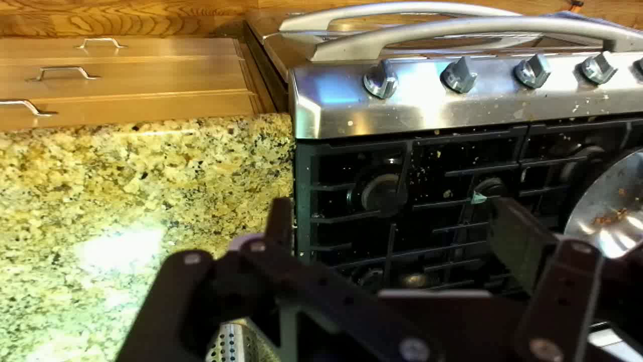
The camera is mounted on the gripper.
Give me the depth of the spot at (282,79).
585 millimetres
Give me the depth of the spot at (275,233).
128 millimetres
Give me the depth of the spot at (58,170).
455 millimetres
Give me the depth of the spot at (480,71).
562 millimetres
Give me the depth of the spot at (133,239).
530 millimetres
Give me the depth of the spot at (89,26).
1145 millimetres
